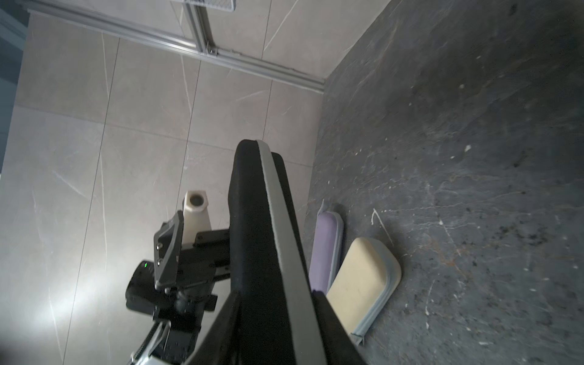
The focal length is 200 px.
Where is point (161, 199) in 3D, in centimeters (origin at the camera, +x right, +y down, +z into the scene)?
(-39.5, 5.2, 67.7)

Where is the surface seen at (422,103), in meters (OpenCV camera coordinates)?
(0.192, -0.101, 0.277)

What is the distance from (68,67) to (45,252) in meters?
0.533

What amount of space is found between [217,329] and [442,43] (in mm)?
364

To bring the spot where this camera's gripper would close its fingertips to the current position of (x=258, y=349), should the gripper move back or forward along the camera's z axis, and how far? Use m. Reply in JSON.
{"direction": "back", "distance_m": 0.031}

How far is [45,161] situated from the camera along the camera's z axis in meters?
0.618

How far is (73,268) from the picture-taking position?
63.8 cm

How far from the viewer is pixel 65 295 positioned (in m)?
0.637

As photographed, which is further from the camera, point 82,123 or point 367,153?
point 82,123

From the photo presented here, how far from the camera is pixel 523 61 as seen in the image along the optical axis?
178mm

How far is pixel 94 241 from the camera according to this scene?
64.5cm

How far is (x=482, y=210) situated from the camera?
0.625ft

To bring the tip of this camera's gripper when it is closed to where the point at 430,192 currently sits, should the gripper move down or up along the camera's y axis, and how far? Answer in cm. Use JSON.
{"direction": "up", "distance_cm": 4.0}

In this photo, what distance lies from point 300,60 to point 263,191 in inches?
25.74

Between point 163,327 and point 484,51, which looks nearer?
point 484,51

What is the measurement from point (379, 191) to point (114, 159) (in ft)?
2.501

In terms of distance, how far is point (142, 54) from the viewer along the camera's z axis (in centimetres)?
65.6

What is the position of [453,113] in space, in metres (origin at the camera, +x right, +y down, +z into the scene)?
(0.196, -0.074, 0.232)

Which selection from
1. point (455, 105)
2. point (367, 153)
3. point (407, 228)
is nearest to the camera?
point (455, 105)

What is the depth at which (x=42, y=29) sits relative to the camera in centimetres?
60.8

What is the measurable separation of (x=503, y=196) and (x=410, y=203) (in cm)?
9.9

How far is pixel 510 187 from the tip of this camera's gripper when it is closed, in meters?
0.215

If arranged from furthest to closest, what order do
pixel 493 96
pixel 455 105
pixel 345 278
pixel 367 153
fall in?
pixel 367 153, pixel 345 278, pixel 455 105, pixel 493 96

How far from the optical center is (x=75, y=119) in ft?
2.060

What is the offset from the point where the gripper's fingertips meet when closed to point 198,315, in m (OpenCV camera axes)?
(-0.120, 0.127, 0.198)

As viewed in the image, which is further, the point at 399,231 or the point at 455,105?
the point at 399,231

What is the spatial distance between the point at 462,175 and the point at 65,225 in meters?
0.960
